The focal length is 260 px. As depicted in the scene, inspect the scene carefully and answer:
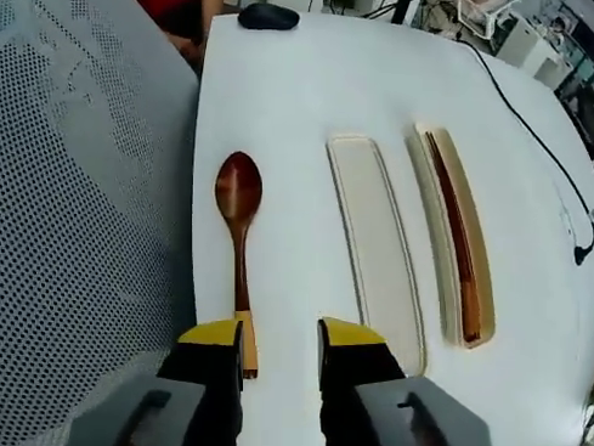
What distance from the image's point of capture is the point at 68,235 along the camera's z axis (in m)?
0.104

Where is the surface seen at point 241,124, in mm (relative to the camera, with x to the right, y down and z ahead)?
(-57, -102, 249)

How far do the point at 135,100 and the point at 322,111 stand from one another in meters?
0.194

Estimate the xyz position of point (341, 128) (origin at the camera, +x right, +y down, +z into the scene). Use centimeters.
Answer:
(5.0, -10.1, 26.1)

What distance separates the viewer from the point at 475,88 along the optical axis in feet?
1.134

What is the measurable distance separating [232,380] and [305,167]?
7.92 inches

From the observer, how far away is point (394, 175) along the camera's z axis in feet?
0.810

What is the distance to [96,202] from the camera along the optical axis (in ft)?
0.424

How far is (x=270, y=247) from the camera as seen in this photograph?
20.9 centimetres

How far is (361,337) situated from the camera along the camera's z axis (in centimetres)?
9.2

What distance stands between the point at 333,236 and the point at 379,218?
49mm

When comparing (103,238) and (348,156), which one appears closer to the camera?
(103,238)

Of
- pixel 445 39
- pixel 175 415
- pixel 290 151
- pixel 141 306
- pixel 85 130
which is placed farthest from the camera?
pixel 445 39

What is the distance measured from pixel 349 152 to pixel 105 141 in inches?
8.65

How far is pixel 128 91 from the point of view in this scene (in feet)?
0.516

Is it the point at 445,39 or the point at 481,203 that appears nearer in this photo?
the point at 481,203

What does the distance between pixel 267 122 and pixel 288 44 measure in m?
0.168

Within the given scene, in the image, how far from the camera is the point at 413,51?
0.353 metres

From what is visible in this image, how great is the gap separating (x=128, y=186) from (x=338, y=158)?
0.191 metres

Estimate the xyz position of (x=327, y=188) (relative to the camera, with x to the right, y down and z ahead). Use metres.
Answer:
(0.028, -0.031, 0.233)

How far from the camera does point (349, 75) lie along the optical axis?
29.7 centimetres

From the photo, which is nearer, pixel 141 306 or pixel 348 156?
pixel 141 306

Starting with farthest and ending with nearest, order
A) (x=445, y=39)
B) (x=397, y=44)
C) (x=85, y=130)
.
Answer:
1. (x=445, y=39)
2. (x=397, y=44)
3. (x=85, y=130)
